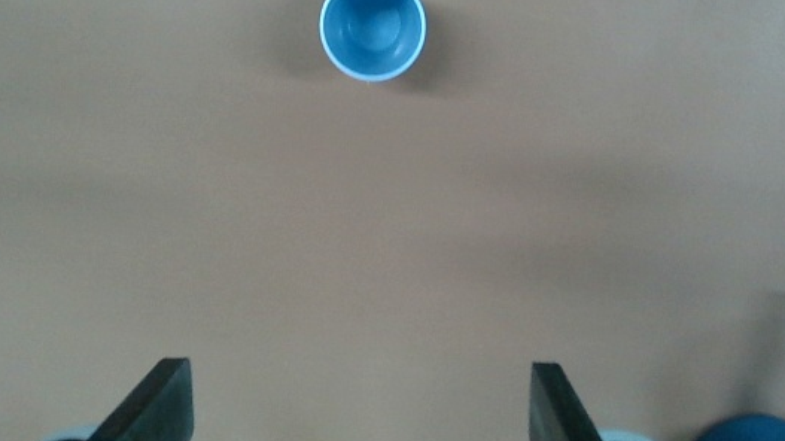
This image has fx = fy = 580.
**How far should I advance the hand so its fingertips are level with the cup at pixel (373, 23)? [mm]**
383 millimetres

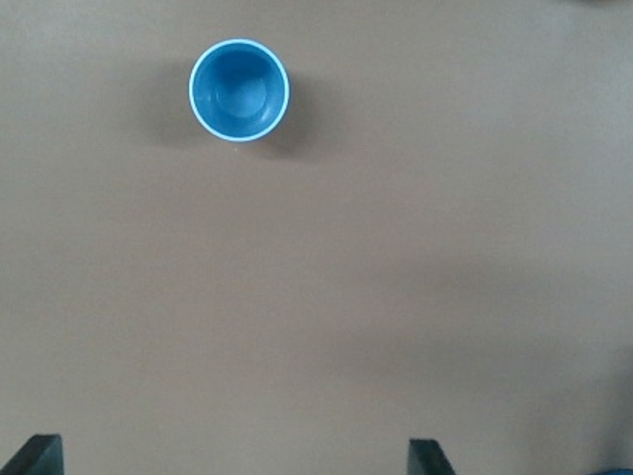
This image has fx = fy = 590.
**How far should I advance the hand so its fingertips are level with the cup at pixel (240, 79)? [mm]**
417 millimetres

